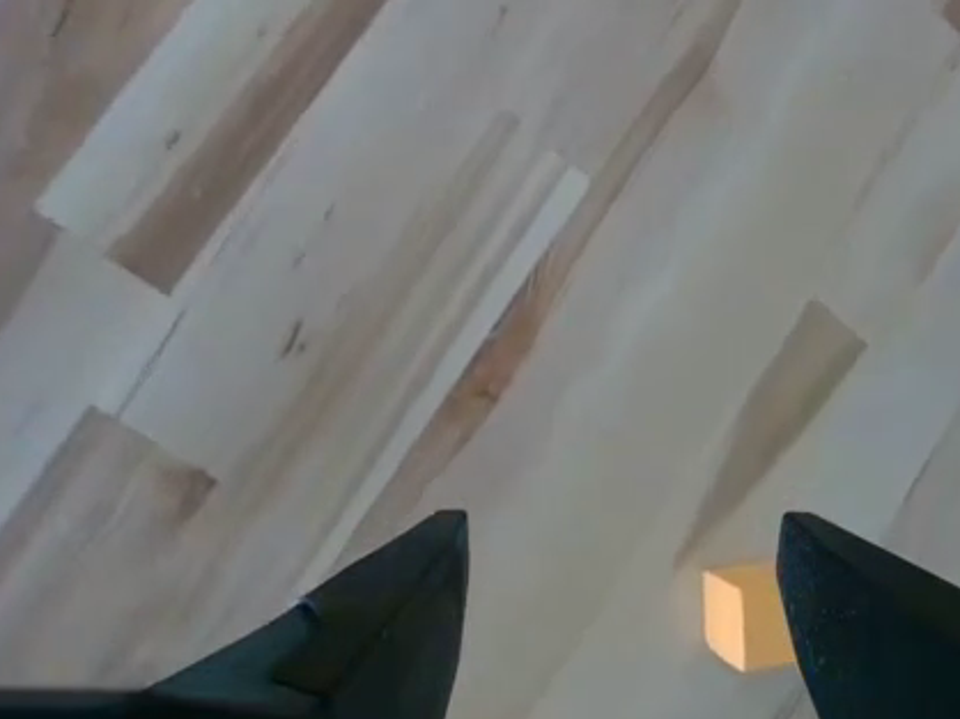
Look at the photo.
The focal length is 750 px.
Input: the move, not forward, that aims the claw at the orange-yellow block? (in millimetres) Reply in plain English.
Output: The lateral and vertical move bringing the gripper in line with the orange-yellow block is 51 millimetres right and 93 millimetres down.
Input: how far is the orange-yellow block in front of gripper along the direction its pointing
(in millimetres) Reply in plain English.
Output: Along where the gripper points, the separation between its tips and the orange-yellow block is 116 millimetres.
